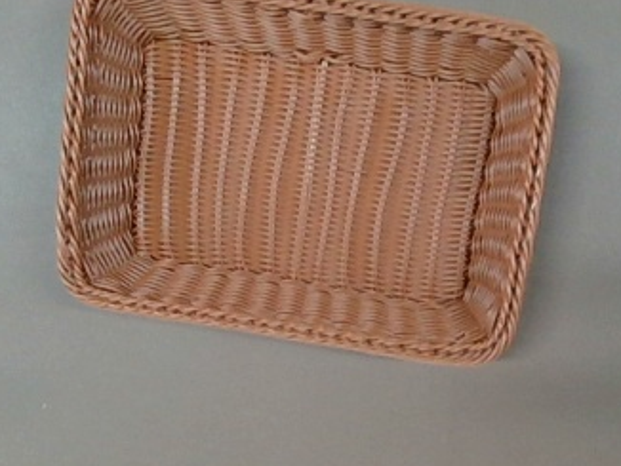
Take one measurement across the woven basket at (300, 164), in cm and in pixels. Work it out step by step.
True size ≈ 34.2 cm
Opposite edges: (66, 127), (538, 202)
Apparent size = √((538 − 66)² + (202 − 127)²) = 478 px
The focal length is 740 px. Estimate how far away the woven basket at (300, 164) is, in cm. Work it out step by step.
Distance = focal length × true size ÷ apparent size = 740 × 34.2 ÷ 478 = 52.9 cm
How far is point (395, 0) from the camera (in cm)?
56.6
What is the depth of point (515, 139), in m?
0.541
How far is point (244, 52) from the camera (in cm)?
56.9
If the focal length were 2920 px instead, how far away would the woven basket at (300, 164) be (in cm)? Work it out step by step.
Distance = focal length × true size ÷ apparent size = 2920 × 34.2 ÷ 478 = 208.9 cm
